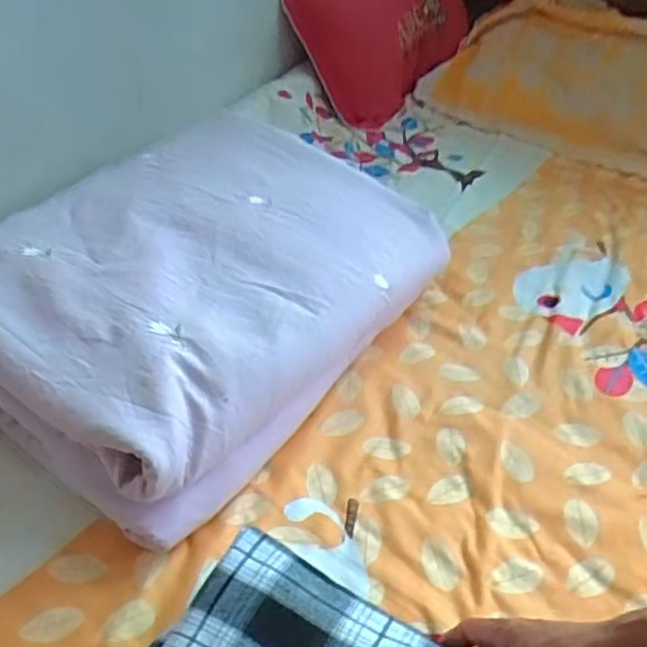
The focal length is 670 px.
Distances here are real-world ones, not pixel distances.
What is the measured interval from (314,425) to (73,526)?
270 mm

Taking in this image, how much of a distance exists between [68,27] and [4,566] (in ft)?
3.454

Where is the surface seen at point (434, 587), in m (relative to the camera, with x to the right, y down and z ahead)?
(0.099, 0.234, 0.582)

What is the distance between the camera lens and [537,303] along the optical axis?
916 millimetres

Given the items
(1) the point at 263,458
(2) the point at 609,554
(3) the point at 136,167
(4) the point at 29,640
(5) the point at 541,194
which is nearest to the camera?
(4) the point at 29,640

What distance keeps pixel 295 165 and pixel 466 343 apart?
324 millimetres

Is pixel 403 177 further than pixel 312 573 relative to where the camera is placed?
Yes

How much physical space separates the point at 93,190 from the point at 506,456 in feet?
1.828

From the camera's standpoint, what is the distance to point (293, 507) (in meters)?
0.635

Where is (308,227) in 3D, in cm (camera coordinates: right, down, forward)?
(-1.9, -11.1, 80.8)

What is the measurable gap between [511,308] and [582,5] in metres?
0.813

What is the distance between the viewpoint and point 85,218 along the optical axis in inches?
29.47

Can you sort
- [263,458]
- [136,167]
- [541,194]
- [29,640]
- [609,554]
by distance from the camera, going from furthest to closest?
[541,194] → [136,167] → [263,458] → [609,554] → [29,640]

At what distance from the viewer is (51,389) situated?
568 mm

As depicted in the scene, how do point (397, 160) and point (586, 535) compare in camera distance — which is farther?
point (397, 160)

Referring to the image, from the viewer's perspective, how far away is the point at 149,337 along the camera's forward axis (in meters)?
0.611

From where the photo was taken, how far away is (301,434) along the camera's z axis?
0.721m

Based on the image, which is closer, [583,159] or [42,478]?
[42,478]

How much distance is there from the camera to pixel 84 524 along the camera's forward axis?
2.034ft

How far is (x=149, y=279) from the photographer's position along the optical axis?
2.214 ft

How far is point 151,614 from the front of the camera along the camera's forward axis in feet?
1.787

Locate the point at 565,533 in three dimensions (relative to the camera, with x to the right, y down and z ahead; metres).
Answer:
(0.226, 0.197, 0.624)

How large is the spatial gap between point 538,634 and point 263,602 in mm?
201
